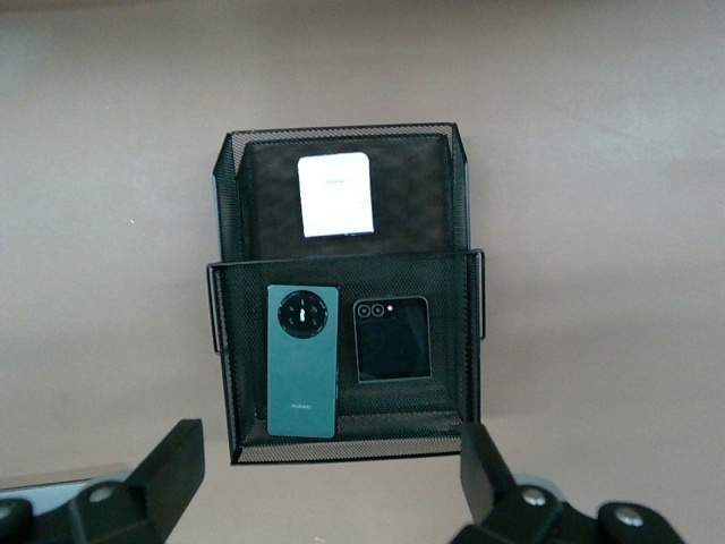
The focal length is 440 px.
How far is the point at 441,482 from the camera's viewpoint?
592mm

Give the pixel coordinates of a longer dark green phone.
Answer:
[304,360]

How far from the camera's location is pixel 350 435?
1.501 feet

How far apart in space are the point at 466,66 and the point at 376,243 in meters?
0.24

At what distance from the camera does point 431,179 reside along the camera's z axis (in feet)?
1.77

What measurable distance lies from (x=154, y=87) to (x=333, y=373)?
40.4cm

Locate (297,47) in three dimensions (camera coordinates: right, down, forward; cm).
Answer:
(-8.1, -27.2, 52.2)

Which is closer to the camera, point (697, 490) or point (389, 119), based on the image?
point (389, 119)

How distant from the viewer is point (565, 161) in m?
0.54

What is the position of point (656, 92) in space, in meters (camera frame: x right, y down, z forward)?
(0.357, -0.222, 0.532)

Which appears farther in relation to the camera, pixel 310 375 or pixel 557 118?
pixel 557 118

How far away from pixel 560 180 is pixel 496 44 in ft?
0.60

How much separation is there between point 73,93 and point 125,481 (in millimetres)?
574

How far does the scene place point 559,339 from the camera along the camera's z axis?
0.57 metres

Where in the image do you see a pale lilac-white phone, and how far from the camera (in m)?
(337,195), 0.537 m

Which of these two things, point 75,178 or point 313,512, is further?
point 313,512

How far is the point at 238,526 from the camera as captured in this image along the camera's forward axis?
0.60 metres

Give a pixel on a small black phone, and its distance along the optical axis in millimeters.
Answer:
[392, 338], 425 millimeters

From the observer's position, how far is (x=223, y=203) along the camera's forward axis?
435 millimetres

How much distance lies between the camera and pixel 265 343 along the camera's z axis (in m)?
0.44
